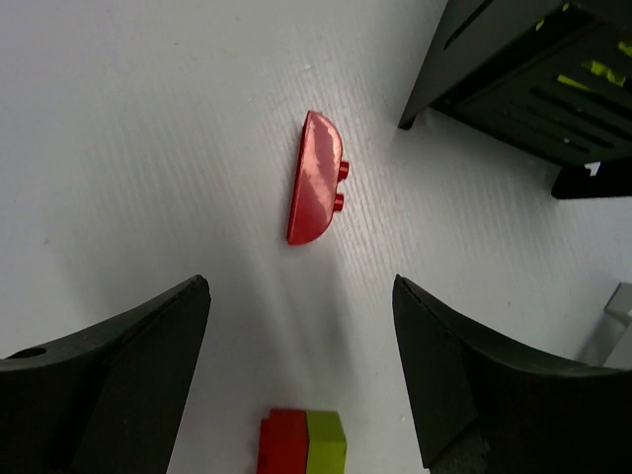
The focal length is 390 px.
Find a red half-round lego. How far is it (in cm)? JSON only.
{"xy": [321, 168], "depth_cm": 18.1}
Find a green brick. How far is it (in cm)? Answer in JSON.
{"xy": [328, 441], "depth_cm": 19.1}
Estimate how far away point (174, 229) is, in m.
0.21
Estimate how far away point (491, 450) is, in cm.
6.9
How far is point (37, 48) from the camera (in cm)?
19.4
